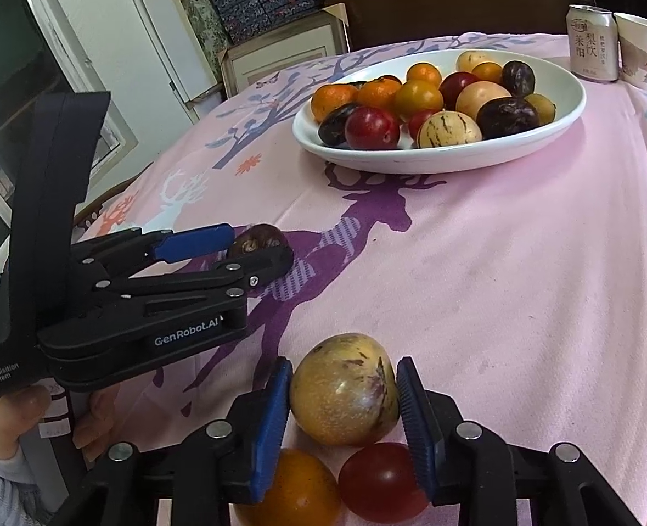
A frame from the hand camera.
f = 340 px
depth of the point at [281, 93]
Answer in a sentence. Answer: It's 508 millimeters away.
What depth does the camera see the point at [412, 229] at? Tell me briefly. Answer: Somewhere near 187 millimeters.
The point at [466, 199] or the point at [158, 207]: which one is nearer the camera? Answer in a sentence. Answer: It looks like the point at [466, 199] is nearer.
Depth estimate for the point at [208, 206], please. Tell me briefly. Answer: 311 millimeters, roughly.
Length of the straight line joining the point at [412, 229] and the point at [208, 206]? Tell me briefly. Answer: Estimated: 207 millimeters.
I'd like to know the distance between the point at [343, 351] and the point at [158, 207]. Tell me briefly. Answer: Roughly 329 millimeters in a straight line.
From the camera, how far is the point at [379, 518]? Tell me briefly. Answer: Estimated at 82 millimeters.
